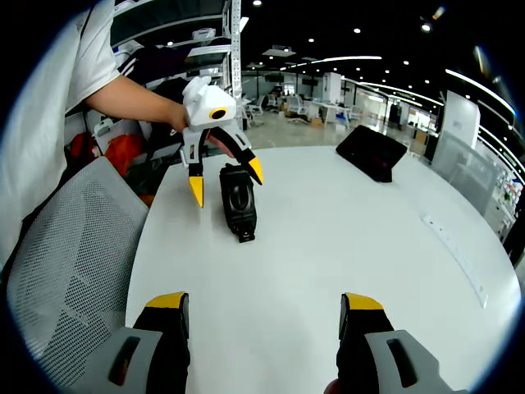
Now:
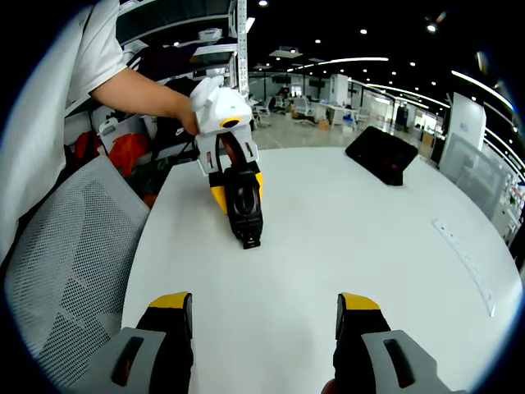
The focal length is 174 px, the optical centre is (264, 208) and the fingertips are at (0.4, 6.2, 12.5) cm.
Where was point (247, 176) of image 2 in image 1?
[242, 176]
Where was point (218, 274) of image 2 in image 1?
[215, 269]
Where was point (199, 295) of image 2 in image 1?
[197, 293]
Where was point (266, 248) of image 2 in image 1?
[260, 244]
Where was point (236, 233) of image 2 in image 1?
[232, 228]
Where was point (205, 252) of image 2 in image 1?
[202, 248]
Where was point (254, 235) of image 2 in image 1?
[249, 229]
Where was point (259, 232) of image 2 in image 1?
[253, 227]
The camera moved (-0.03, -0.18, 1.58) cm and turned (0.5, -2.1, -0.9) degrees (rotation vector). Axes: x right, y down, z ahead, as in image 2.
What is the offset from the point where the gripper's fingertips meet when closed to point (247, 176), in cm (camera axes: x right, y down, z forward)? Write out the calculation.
Match in image 1: (242, 176)
Lens distortion: small
Without the rotation = (242, 176) rotated by (-0.5, 2.1, 0.9) degrees = (249, 177)
Disparity in x = 249 − 247 = 2 px, too small to triangulate
Estimated depth ≈ 22.8 cm
Right of the camera = (x − centre x) × depth ÷ focal length = (247 − 264) × 22.8 ÷ 174 = -2.2 cm
Down from the camera = (y − centre y) × depth ÷ focal length = (176 − 208) × 22.8 ÷ 174 = -4.2 cm
Offset = (right, down, depth) − fingertips = (-2.2, -4.2, 22.8) − (0.4, 6.2, 12.5) = (-2.6, -10.4, 10.3) cm
Would the fingertips close on that exact spot? no
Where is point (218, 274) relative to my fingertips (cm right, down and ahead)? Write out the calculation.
Match in image 1: (215, 269)
Lens distortion: small
Without the rotation = (215, 269) rotated by (-0.5, 2.1, 0.9) degrees = (221, 269)
Disparity in y = 269 − 274 = -5 px, too small to triangulate
Estimated depth ≈ 20.0 cm
Right of the camera ≈ -5.7 cm
Down from the camera ≈ 8.1 cm
Offset = (right, down, depth) − fingertips = (-5.7, 8.1, 20.0) − (0.4, 6.2, 12.5) = (-6.1, 1.9, 7.5) cm
Would the fingertips close on that exact spot? no
